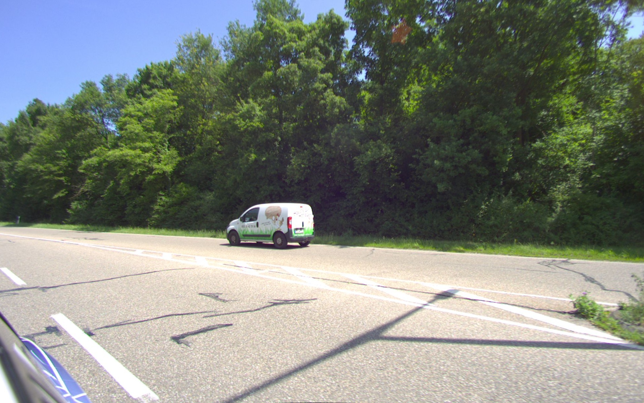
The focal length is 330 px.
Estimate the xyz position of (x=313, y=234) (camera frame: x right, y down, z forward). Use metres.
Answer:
(-0.11, 1.16, 11.54)

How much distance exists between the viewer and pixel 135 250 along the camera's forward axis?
1266 cm

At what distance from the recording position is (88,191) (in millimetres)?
37824

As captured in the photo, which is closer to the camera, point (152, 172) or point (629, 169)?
point (629, 169)

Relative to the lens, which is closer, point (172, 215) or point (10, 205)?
point (172, 215)

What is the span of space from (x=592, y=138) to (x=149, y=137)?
1182 inches

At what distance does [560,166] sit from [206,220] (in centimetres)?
2204

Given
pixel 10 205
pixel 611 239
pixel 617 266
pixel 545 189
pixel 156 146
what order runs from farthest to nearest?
pixel 10 205 > pixel 156 146 > pixel 545 189 > pixel 611 239 > pixel 617 266

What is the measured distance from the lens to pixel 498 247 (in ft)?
37.4

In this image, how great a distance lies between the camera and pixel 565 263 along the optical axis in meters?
8.62

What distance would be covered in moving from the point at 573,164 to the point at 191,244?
17.3 m

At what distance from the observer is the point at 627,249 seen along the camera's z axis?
36.5 ft

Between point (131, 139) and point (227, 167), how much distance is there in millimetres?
11697

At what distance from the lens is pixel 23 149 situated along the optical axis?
4614cm

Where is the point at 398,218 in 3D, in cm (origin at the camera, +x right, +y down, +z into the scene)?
(415, 88, 1696)

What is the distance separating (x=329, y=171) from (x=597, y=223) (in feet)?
40.7

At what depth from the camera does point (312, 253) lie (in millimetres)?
11157

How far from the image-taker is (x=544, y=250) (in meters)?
10.7

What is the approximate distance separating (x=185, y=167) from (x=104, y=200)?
30.2 feet

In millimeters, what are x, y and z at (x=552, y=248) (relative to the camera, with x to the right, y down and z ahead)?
(8266, 1625, 11757)

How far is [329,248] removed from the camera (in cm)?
1284

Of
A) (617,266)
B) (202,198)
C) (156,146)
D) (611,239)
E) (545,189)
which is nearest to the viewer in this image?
(617,266)

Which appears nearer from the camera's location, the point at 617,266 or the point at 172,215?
the point at 617,266
